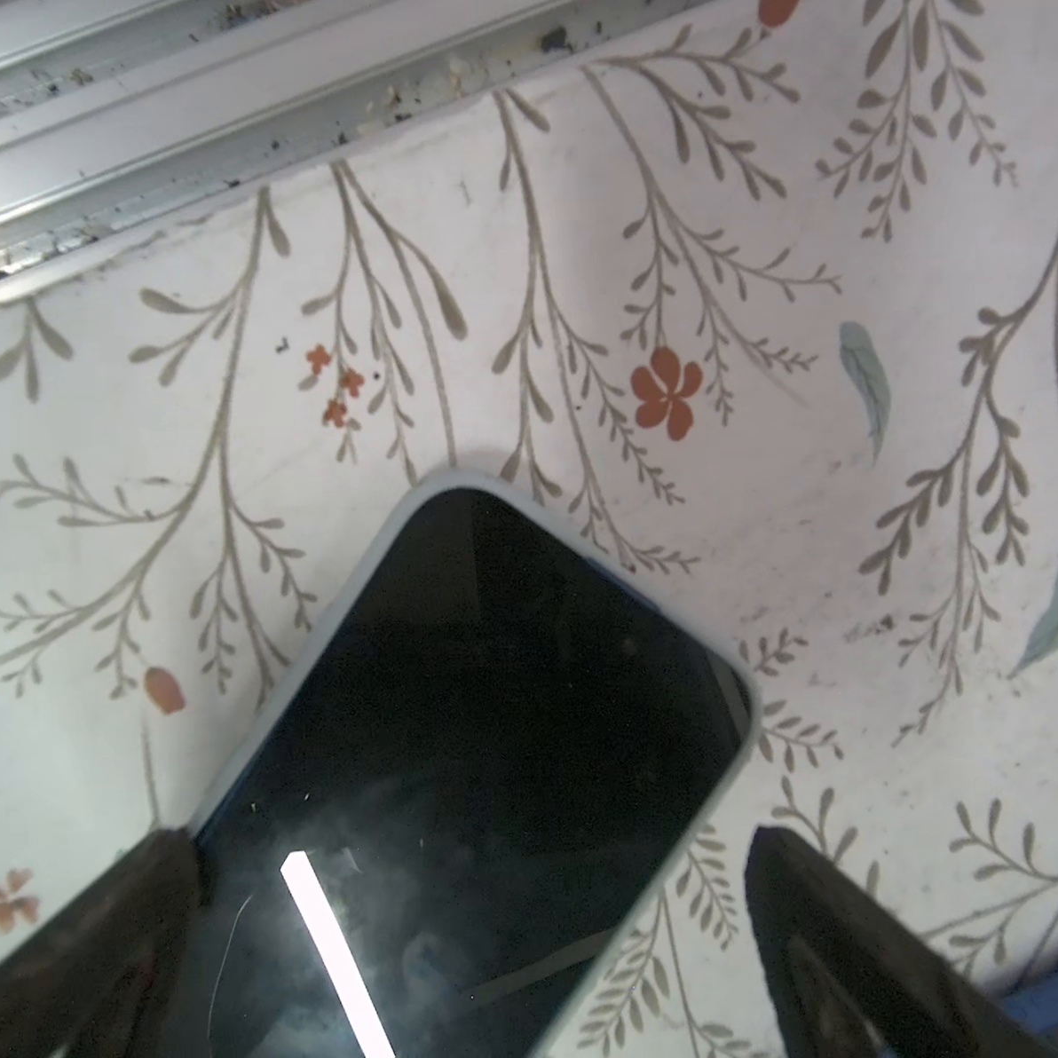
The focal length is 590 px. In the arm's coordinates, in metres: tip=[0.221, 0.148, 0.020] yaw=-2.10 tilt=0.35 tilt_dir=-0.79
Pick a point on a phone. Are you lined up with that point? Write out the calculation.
Phone: pixel (500, 738)
Going straight down, the gripper lands at: (461, 835)
Error right in the picture ≈ 0.007 m
Error up in the picture ≈ 0.016 m
Picture right, in the arm's axes = (cos(yaw), sin(yaw)) = (cos(-2.10), sin(-2.10)) = (-0.505, -0.863)
Picture up, in the arm's axes = (-sin(yaw), cos(yaw)) = (0.863, -0.505)
Move = error right · picture right + error up · picture up = 0.007 · (-0.505, -0.863) + 0.016 · (0.863, -0.505) = (0.010, -0.014) m
Goal = tip + move = (0.221, 0.148) + (0.010, -0.014) = (0.231, 0.134) m
Distance to move = √(0.010² + (-0.014)²) = 0.017 m
Lined up (within 0.02 m)? 0.017 < 0.02, so yes
